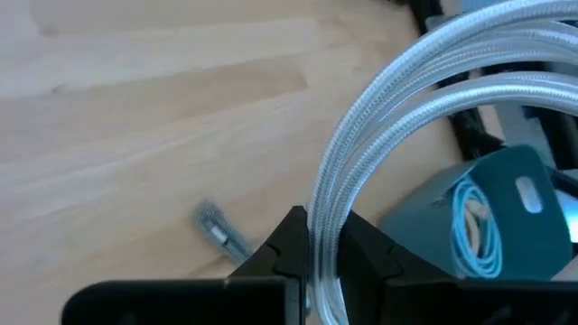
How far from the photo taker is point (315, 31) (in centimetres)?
40.3

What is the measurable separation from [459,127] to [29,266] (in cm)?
60.7

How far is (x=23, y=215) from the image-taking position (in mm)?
221

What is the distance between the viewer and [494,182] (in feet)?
1.53

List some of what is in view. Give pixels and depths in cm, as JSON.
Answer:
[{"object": "small grey connector", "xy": [219, 236], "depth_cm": 27.3}]

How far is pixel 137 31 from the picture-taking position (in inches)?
11.19

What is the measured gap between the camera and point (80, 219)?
0.24m

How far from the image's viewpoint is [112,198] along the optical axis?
9.91 inches

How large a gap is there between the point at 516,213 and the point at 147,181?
1.730 ft

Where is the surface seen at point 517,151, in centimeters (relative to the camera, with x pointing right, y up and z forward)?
(33.6, 2.1, 42.9)

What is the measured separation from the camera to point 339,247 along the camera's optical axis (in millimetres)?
87

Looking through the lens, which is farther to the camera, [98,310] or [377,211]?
[377,211]

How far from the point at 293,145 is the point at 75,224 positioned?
225mm

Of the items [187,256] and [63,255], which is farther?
[187,256]

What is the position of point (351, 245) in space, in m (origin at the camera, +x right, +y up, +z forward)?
(0.016, -0.021, 0.077)

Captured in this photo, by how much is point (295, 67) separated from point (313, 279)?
0.33m

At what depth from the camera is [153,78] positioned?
11.21 inches

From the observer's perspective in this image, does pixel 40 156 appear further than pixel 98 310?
Yes
